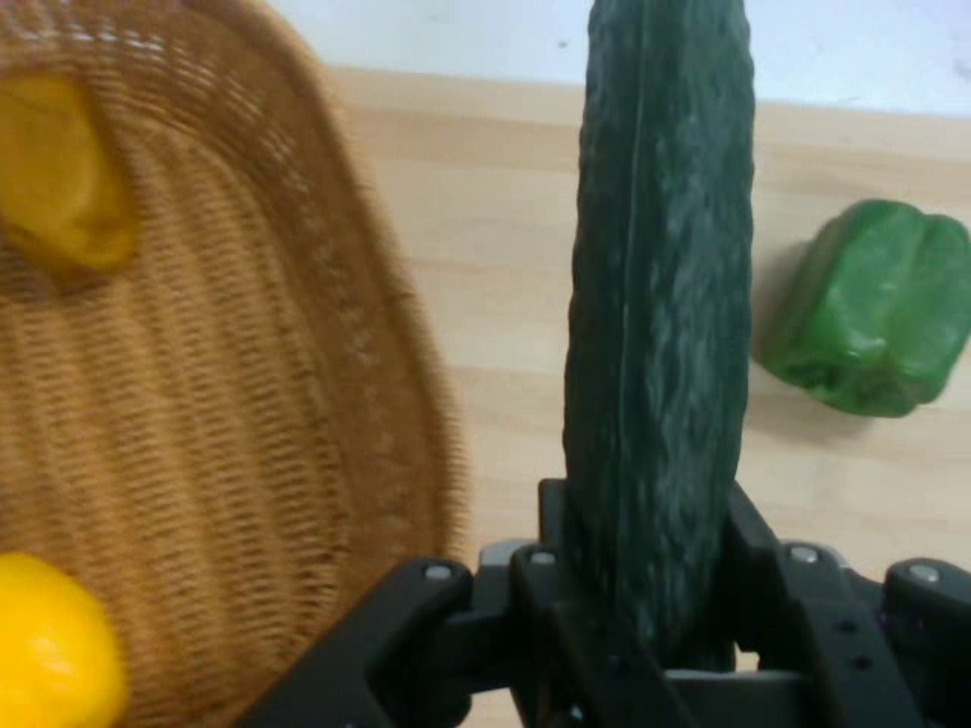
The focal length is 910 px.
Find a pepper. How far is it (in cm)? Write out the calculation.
Pixel: (877, 310)
Edges: (831, 407), (927, 214)
Size in pixels = sqrt((927 - 831)**2 + (407 - 214)**2) = 216 px
Actual size ~ 8.6 cm
Distance = focal length * actual size / size in pixels = 910 * 8.6 / 216 = 36.2 cm
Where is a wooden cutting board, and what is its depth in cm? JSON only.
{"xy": [486, 229], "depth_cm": 41.3}
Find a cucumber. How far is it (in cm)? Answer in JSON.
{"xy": [660, 304], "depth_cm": 14.1}
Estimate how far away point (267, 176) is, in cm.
39.6
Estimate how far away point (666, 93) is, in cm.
14.4
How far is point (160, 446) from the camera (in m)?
0.382
